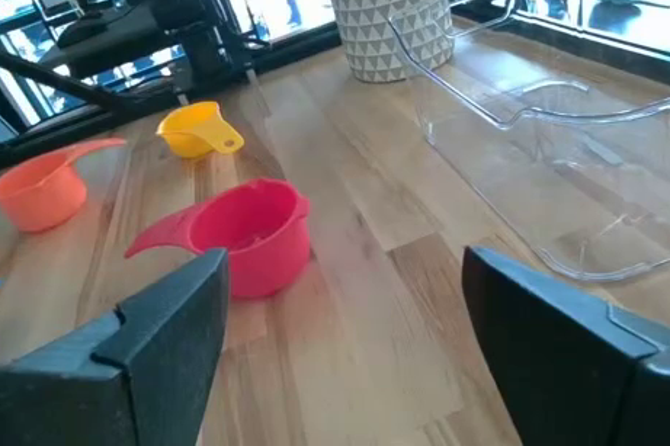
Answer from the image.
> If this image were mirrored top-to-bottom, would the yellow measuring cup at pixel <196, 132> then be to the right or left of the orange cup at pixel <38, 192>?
Right
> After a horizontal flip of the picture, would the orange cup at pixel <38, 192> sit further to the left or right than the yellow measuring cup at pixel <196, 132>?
Right
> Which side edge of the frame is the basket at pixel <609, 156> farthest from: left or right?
Left
